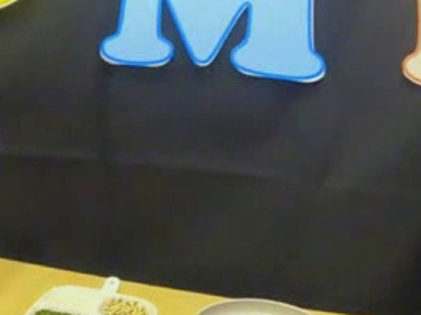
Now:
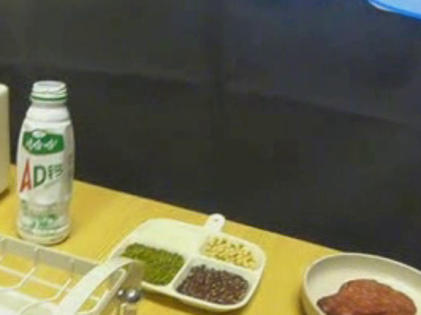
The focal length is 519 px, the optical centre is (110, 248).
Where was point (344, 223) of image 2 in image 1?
[226, 272]
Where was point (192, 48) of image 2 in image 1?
[79, 126]
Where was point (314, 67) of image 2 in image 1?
[189, 135]
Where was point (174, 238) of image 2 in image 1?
[76, 302]
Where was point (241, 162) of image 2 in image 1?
[131, 225]
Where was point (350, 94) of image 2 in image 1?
[223, 156]
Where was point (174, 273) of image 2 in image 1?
out of view
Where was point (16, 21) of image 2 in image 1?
out of view
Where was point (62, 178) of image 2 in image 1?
out of view
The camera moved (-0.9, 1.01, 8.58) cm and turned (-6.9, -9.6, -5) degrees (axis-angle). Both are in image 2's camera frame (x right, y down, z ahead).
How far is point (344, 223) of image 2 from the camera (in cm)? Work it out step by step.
In image 1: (226, 272)
Lens distortion: too large to triangulate
Depth by eye ≈ 69.2 cm
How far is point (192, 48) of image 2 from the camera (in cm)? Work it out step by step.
In image 1: (79, 126)
Lens distortion: too large to triangulate
Depth by eye ≈ 65.9 cm
